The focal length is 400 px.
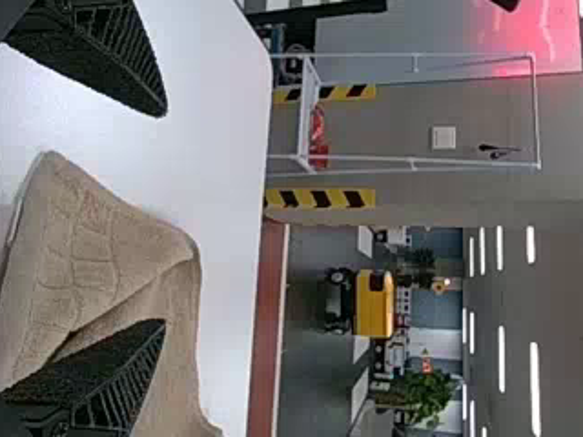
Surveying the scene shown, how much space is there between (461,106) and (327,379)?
361.3cm

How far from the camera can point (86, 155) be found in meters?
0.309

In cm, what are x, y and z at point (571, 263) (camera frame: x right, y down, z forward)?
(319.6, 51.1, 423.1)

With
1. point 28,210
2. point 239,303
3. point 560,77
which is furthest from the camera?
point 560,77

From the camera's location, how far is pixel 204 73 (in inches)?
18.22

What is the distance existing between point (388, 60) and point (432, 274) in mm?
11109

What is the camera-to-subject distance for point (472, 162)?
1.872 meters

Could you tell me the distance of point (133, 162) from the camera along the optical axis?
0.357 metres

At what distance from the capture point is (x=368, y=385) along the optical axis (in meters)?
8.285

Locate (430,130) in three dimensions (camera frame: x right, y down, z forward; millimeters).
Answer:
(764, -484, 2098)

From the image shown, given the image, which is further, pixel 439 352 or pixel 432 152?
pixel 439 352

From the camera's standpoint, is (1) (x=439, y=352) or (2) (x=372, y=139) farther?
(1) (x=439, y=352)

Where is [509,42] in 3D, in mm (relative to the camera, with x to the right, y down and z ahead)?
(1336, -1082, 2297)

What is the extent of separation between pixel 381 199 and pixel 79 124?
1934mm

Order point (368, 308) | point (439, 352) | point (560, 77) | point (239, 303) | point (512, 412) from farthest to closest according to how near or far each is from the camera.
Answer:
point (439, 352) → point (512, 412) → point (368, 308) → point (560, 77) → point (239, 303)

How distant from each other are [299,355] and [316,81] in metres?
2.507

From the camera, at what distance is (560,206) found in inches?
75.53

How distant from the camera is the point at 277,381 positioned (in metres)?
3.081

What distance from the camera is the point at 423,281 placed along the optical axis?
12329mm

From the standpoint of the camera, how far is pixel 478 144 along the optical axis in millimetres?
2001

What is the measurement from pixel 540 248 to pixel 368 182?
4523mm

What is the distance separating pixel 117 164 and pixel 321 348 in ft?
14.160
